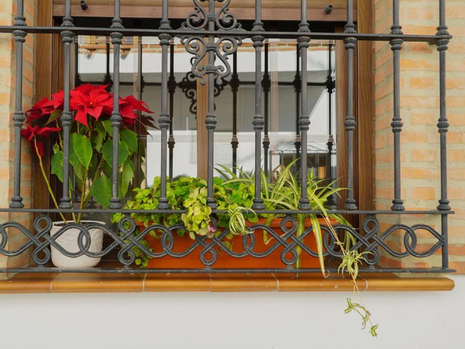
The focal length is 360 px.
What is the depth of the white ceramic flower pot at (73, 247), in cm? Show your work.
Edge pixels: (50, 245), (102, 245)
Real size ~ 20.9 cm
Size in the image = 102 - 50 = 52 px
Distance = focal length * real size / size in the image = 360 * 20.9 / 52 = 144.7 cm
